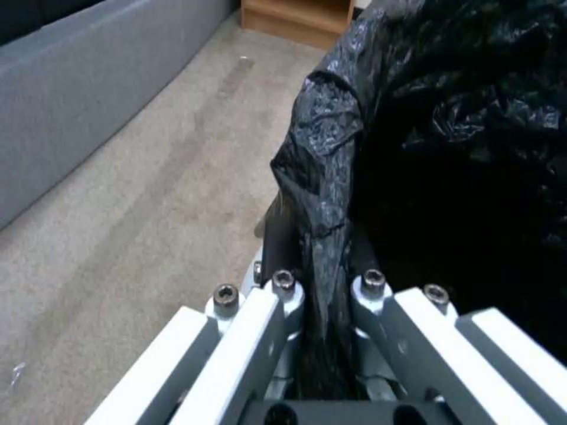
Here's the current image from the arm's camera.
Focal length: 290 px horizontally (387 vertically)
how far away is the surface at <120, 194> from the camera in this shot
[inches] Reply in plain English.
From the look of it, the surface at <120, 194> is 21.2 inches from the camera.
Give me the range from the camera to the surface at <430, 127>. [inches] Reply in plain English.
Relative to the camera, the surface at <430, 127> sits at a depth of 6.7 inches.
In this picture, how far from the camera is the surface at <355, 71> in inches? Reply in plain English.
In camera coordinates, the surface at <355, 71> has a depth of 4.6 inches.
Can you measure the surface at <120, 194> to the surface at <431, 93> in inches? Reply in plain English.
The actual distance between the surface at <120, 194> and the surface at <431, 93> is close to 21.3 inches.
